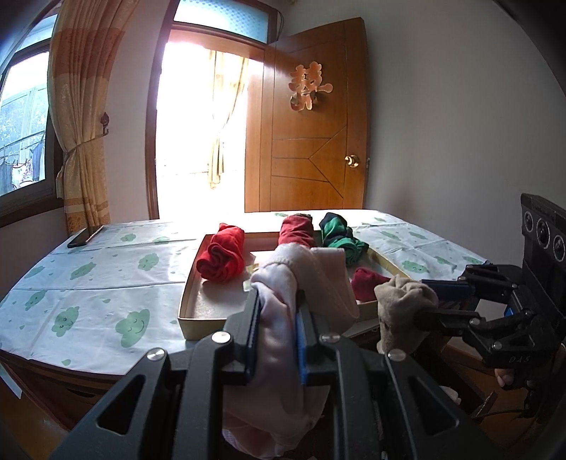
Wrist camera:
At what distance from the camera does the green roll located at (341, 239) appear?

37.8 centimetres or so.

Estimate depth: the wooden door located at (311, 141).

I'd say 117.7 centimetres.

How far do you reckon the bright red roll located at (222, 258) is from the open doorway located at (198, 134)?

Just about 250.6 centimetres.

From the wooden door located at (311, 141), how far is the green roll located at (341, 239)?

About 99.6 centimetres apart.

How much farther off is the shallow tray located at (198, 283) than the point at (207, 325)?

Estimated 11.2 centimetres.

Looking from the camera, how much further away is the point at (134, 236) than the dark red roll located at (297, 232)?

That's about 10.4 centimetres.

Relative to the camera, is the bright red roll located at (222, 258) nearer than the open doorway located at (198, 134)? True or false?

True.

Range to the point at (400, 172)?

It's about 93.9 centimetres away.

